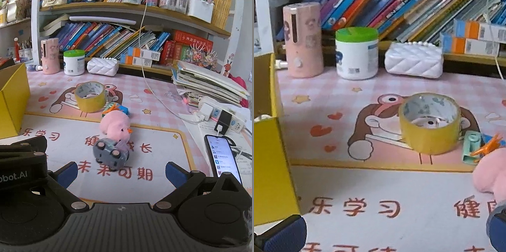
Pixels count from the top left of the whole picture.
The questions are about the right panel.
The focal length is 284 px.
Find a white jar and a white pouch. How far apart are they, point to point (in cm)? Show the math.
White jar: at (357, 53), depth ≈ 56.1 cm
White pouch: at (414, 60), depth ≈ 59.0 cm
Offset in the image plane ≈ 12.0 cm
Depth offset = 59.0 − 56.1 = 2.9 cm
Distance = √(offset in the image plane² + depth offset²) = √(12.0² + 2.9²) = 12.3 cm
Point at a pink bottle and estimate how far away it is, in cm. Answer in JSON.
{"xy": [302, 41], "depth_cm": 56.0}
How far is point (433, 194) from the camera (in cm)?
33.0
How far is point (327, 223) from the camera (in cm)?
28.8
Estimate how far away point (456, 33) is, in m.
0.65
